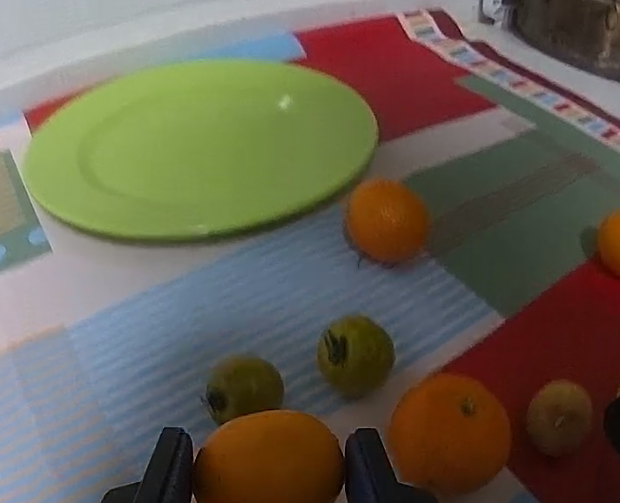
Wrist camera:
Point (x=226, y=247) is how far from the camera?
Roughly 10.2 inches
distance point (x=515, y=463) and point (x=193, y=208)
Roughly 7.5 inches
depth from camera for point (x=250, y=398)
Roughly 6.7 inches
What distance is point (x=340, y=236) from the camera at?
Roughly 10.5 inches
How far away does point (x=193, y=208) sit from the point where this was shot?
Roughly 10.6 inches
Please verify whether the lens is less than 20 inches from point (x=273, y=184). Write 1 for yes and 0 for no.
1
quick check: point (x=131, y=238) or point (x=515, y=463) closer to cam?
Point (x=515, y=463)
